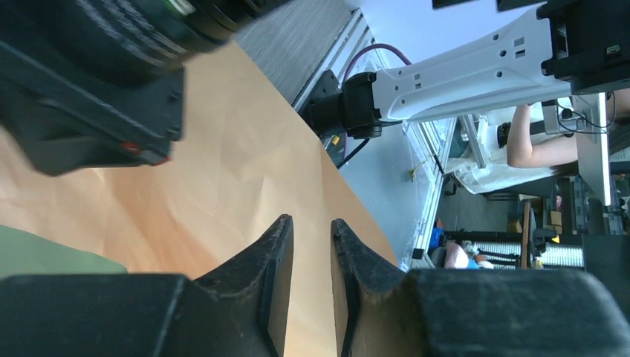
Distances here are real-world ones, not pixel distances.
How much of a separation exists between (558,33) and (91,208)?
1.401ft

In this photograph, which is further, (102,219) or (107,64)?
(102,219)

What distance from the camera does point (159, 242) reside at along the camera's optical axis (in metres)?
0.32

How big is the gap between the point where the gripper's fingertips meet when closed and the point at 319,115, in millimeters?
372

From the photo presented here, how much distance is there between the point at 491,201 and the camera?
502.9 centimetres

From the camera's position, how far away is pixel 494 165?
1.41m

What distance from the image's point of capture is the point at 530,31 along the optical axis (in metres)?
0.28

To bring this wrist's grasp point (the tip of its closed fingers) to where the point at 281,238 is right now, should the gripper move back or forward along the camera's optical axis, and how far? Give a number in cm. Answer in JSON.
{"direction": "back", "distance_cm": 4.4}

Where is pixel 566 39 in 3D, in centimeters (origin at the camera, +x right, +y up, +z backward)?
(20.9, 11.8, -26.4)

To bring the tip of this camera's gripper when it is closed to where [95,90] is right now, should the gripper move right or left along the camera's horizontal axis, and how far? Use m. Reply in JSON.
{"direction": "left", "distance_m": 0.070}

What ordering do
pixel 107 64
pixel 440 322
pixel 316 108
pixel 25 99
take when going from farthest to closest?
1. pixel 316 108
2. pixel 25 99
3. pixel 107 64
4. pixel 440 322

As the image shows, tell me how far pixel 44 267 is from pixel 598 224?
710.9 centimetres

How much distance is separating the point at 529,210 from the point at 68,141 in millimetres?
3214

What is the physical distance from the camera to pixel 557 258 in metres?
2.93

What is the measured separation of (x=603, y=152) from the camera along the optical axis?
0.77 meters

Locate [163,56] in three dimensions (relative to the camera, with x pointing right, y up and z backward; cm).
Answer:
(-5.1, 4.1, -10.7)

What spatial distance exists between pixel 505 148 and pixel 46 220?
1.53 meters

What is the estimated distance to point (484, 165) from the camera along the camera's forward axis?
4.573ft

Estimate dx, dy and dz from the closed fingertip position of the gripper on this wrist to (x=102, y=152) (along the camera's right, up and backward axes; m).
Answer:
(-0.103, 0.032, -0.009)

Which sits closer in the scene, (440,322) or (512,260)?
(440,322)

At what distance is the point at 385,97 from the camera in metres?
0.41

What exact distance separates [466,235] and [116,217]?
12.099ft

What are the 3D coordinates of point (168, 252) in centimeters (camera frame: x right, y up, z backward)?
(-14.8, -7.2, -32.2)

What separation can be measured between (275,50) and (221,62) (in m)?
0.12

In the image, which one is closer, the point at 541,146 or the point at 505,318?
the point at 505,318

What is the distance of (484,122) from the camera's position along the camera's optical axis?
53.33 inches

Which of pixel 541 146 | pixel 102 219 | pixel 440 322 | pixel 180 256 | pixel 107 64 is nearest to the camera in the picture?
pixel 440 322
